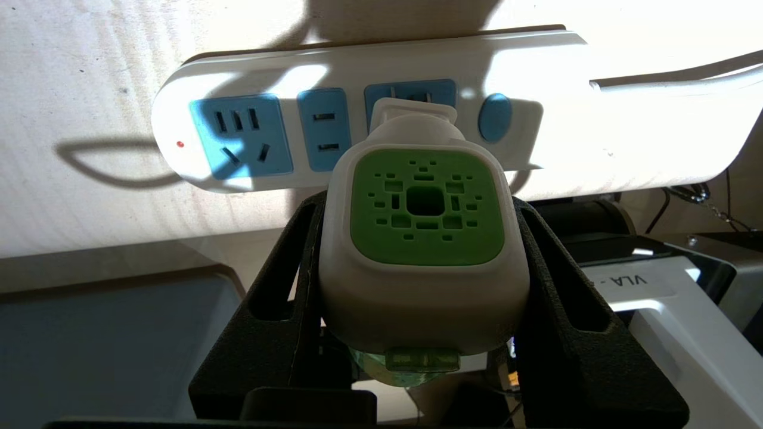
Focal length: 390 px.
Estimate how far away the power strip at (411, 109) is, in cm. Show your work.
Actual size ≈ 18.3 cm
Edge pixels: (153, 129), (591, 96)
Size in the image = √((591 - 153)² + (129 - 96)²) = 439 px
Depth = focal length · actual size / size in the image = 390 · 18.3 / 439 = 16.3 cm
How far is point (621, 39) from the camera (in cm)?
16.8
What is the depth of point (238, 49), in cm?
16.2
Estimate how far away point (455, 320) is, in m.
0.077
